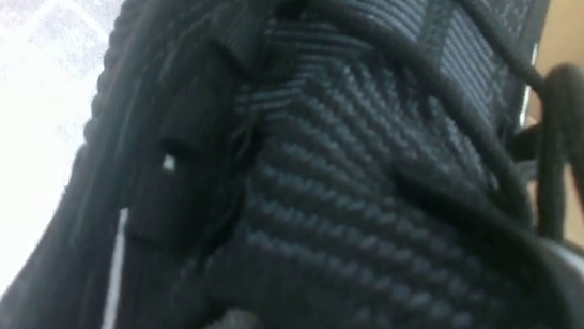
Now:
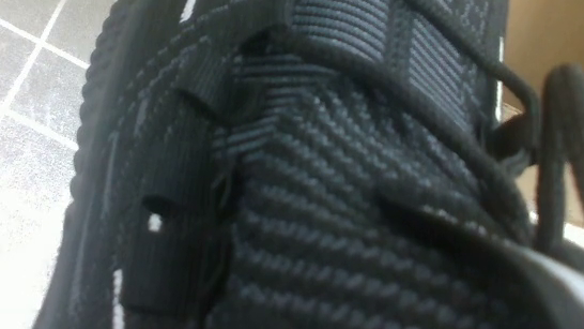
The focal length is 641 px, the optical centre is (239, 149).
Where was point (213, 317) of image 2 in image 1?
on the gripper
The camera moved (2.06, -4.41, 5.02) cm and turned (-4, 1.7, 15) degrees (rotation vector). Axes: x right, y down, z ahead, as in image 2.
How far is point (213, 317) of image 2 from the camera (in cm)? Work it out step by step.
In image 1: it moves with the camera, so can't triangulate
Estimated depth ≈ 8.0 cm
